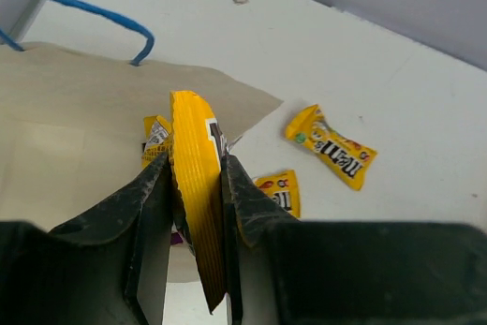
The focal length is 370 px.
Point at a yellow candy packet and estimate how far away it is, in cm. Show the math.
Pixel: (346, 157)
Edges: (296, 116), (365, 171)
Apparent span = √((365 - 296)² + (171 - 116)²) = 88 px
Physical span ≈ 12.9 cm
Distance from the camera = focal length · physical span / apparent span = 370 · 12.9 / 88 = 54.2 cm
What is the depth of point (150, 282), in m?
0.096
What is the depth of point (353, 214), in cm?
51.6
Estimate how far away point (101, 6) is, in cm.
55.5
